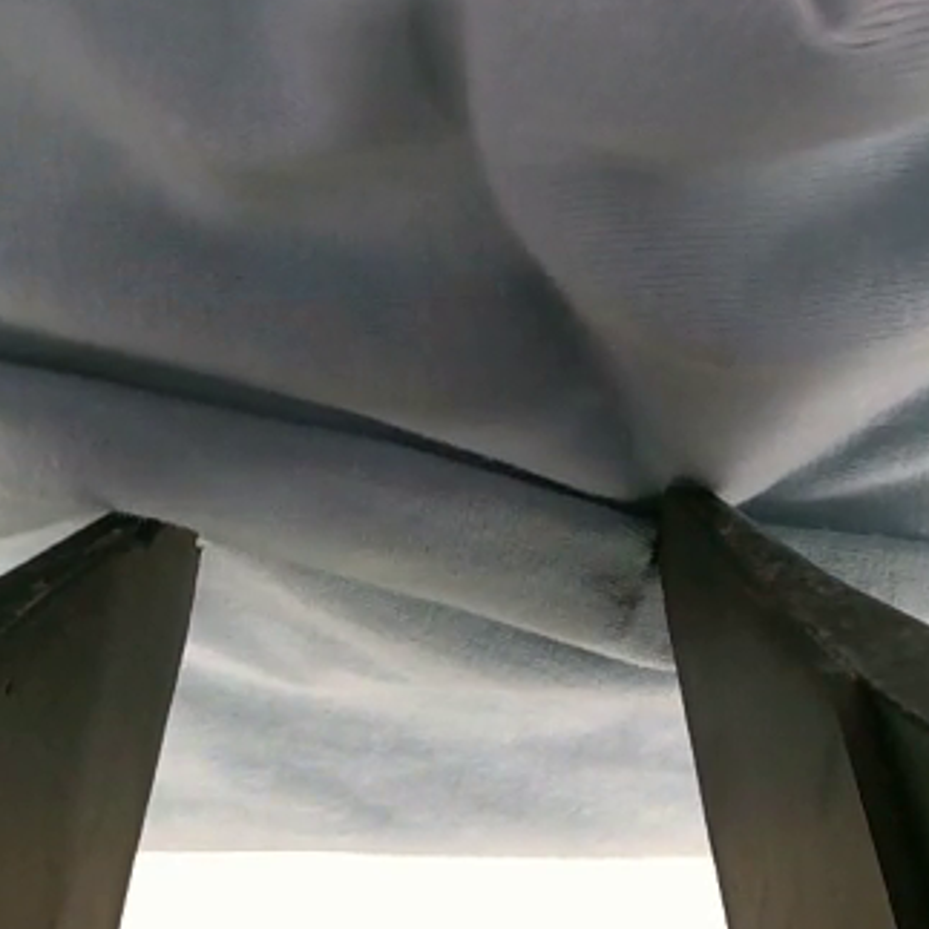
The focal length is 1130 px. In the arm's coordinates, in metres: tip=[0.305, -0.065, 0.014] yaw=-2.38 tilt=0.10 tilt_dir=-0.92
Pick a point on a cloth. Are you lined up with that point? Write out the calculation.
Cloth: pixel (312, 122)
Where the gripper would land: (418, 506)
Error right in the picture ≈ -0.008 m
Error up in the picture ≈ 0.060 m
Picture right, in the arm's axes = (cos(yaw), sin(yaw)) = (cos(-2.38), sin(-2.38)) = (-0.724, -0.690)
Picture up, in the arm's axes = (-sin(yaw), cos(yaw)) = (0.690, -0.724)
Move = error right * picture right + error up * picture up = -0.008 * (-0.724, -0.690) + 0.060 * (0.690, -0.724) = (0.047, -0.038) m
Target = tip + move = (0.305, -0.065) + (0.047, -0.038) = (0.352, -0.103) m
Distance to move = sqrt(0.047^2 + (-0.038)^2) = 0.060 m
Lined up (within 0.02 m)? 0.060 >= 0.02, so no
